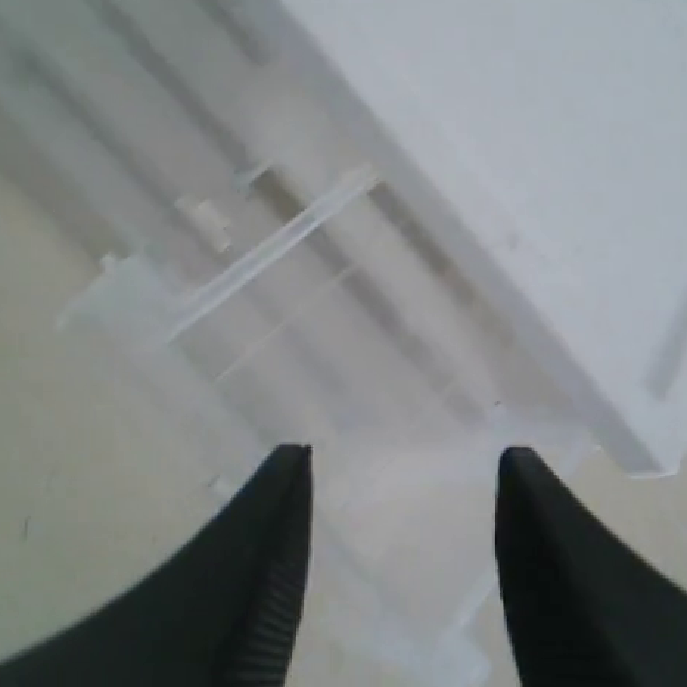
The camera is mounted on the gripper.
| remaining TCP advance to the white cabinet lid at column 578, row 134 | 18.5 cm. |
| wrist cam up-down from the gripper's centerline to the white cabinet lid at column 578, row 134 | 3.4 cm up. |
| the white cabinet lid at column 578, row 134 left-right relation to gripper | Right. |
